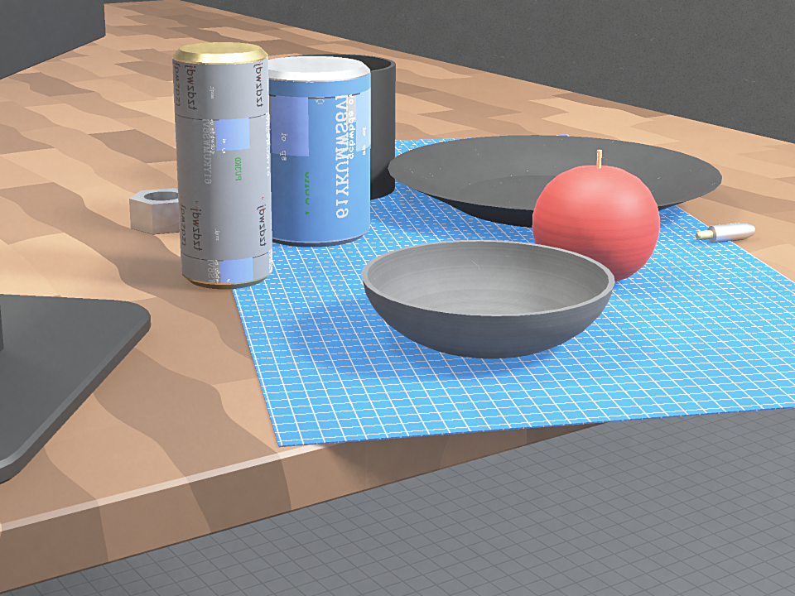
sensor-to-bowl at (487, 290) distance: 77.1 cm.
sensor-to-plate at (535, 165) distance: 107.2 cm.
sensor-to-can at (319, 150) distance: 86.6 cm.
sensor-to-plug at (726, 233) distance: 90.1 cm.
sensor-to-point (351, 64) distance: 88.4 cm.
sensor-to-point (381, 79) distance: 98.3 cm.
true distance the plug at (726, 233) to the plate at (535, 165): 20.9 cm.
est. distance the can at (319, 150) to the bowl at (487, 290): 16.1 cm.
